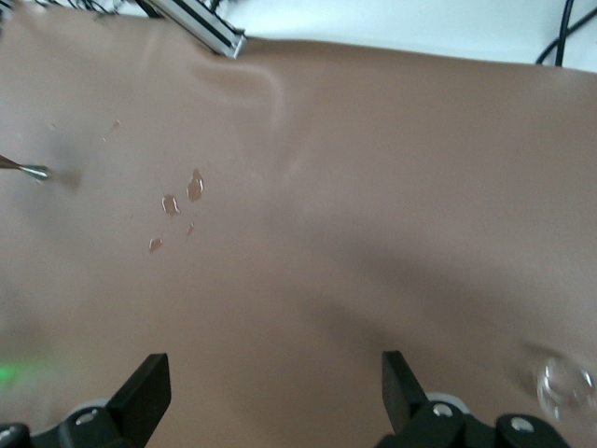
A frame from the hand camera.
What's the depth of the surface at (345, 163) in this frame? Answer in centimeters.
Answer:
47.4cm, roughly.
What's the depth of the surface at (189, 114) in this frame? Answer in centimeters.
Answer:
65.6cm, roughly.
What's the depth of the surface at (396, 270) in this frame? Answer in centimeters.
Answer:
41.8cm, roughly.
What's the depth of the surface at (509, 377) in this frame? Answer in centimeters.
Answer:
34.5cm, roughly.
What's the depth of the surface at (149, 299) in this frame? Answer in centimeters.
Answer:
63.5cm, roughly.
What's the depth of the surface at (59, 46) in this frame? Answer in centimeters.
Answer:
100.3cm, roughly.
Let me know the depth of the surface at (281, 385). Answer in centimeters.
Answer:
I'd estimate 47.2cm.
